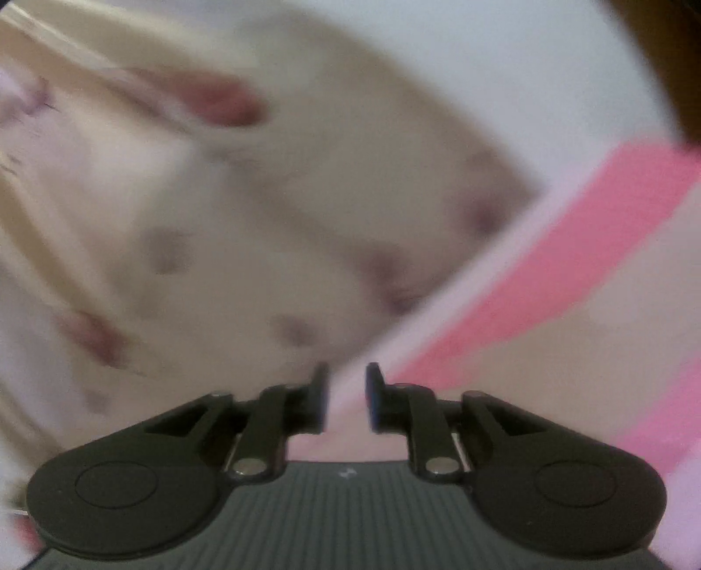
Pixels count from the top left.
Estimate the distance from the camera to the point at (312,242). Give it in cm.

42.5

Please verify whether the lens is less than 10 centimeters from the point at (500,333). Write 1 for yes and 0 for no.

0

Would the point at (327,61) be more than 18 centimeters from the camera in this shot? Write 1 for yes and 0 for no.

1

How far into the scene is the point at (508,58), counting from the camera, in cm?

33.6

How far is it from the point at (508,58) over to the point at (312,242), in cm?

39.7

